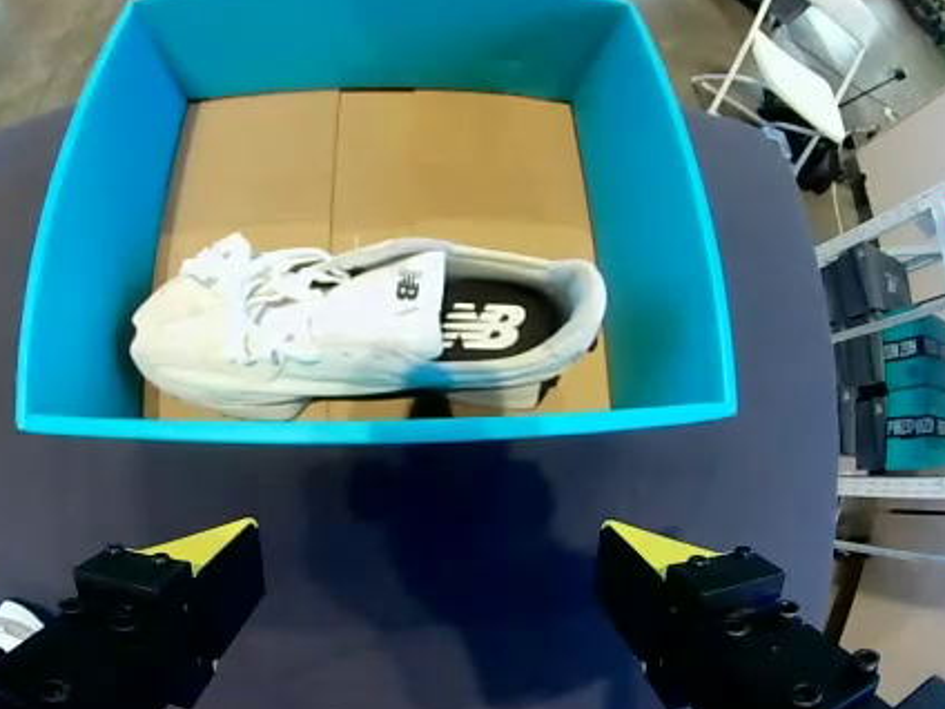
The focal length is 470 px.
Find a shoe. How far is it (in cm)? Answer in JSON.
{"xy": [250, 335], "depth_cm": 23.5}
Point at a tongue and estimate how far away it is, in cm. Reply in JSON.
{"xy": [384, 306], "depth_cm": 21.7}
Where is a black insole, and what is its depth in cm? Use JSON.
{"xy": [493, 322], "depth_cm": 28.8}
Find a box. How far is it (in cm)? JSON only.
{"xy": [328, 27], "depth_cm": 28.1}
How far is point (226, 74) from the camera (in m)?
0.314
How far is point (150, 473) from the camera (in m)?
0.300
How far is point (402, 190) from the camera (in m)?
0.349
